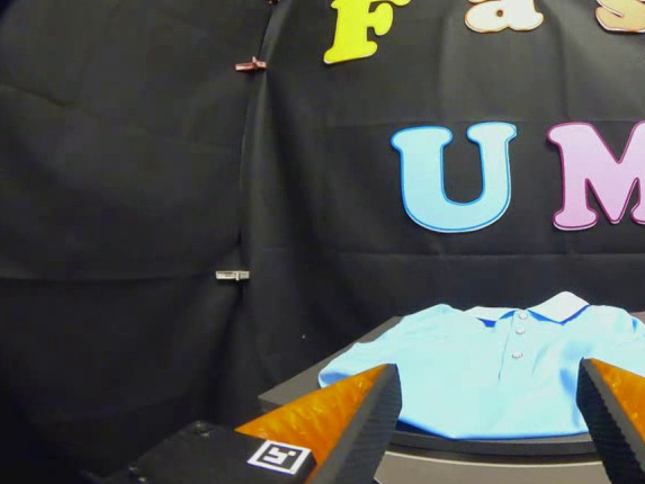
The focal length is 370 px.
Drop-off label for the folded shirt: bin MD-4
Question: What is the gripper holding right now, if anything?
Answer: Nothing.

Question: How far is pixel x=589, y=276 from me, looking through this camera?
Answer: 73 cm

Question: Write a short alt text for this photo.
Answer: A collared shirt lies on a dark surface in front of a black cloth backdrop decorated with large letters.

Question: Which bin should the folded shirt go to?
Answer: Bin MD-4

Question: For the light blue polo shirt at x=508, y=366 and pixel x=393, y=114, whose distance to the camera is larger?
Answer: pixel x=393, y=114

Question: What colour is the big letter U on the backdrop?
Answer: The letter U is light blue.

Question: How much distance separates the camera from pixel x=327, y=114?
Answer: 106 cm

